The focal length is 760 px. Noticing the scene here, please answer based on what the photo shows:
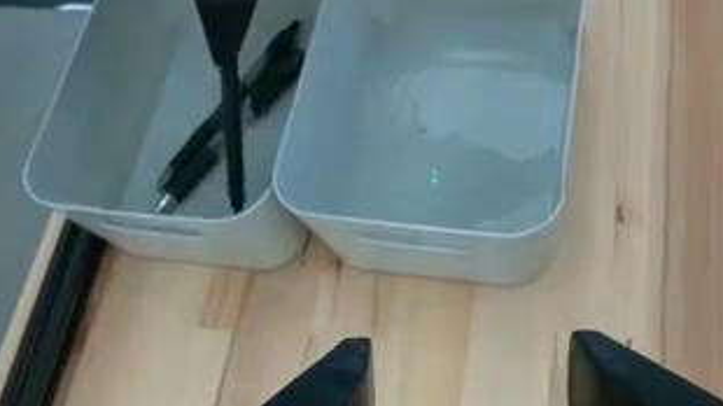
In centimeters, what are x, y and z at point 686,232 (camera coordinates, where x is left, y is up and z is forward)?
(-17.5, -1.6, 39.6)

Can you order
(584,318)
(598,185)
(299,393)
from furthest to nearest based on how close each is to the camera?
(598,185), (584,318), (299,393)

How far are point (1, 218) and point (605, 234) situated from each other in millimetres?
1471

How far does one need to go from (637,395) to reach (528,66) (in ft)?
1.315

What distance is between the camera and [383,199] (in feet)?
1.450

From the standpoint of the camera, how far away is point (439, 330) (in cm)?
40.1

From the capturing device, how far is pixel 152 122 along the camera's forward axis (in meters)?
0.499

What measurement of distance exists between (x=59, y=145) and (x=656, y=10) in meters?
0.360

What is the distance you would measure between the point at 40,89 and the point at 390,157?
1.487 m

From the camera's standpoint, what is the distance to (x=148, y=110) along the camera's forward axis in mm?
495

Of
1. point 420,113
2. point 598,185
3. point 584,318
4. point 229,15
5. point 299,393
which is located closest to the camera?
point 299,393

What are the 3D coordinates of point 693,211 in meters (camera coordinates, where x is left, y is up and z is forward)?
(-0.180, -0.004, 0.401)

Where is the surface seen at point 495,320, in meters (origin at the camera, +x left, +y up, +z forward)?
(-0.071, -0.063, 0.396)

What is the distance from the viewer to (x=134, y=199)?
47.5cm

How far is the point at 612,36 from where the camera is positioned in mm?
461

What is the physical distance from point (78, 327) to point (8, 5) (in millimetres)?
1680

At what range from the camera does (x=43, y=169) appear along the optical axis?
40.7 centimetres

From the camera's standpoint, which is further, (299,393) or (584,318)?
(584,318)

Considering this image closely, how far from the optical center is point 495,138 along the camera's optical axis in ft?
1.457

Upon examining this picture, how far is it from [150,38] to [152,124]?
0.180ft

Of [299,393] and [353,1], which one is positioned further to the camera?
[353,1]

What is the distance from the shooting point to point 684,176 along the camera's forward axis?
41.1 centimetres
